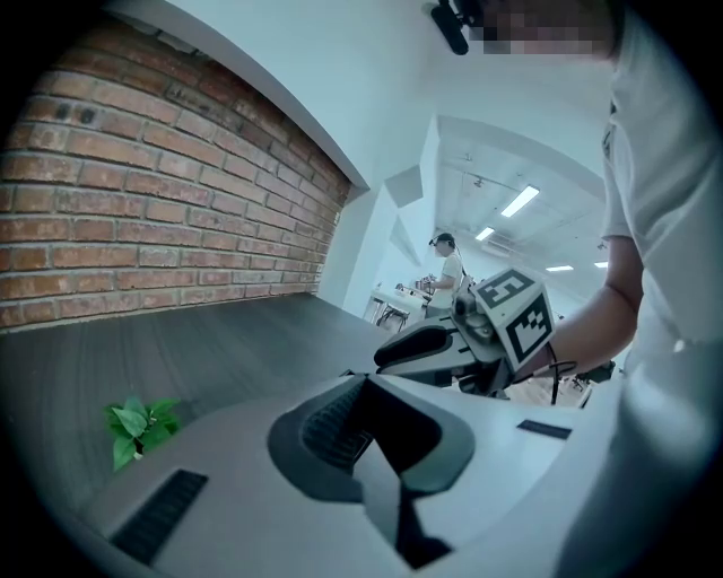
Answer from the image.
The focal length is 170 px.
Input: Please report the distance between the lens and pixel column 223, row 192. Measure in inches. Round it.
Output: Somewhere near 15 in.
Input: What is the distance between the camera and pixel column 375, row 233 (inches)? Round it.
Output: Roughly 39 in.
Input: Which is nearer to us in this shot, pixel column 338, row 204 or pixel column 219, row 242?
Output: Going with pixel column 219, row 242.
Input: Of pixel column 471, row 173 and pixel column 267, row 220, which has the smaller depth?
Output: It looks like pixel column 267, row 220 is nearer.
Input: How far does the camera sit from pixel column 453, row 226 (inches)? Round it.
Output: Maybe 158 in.
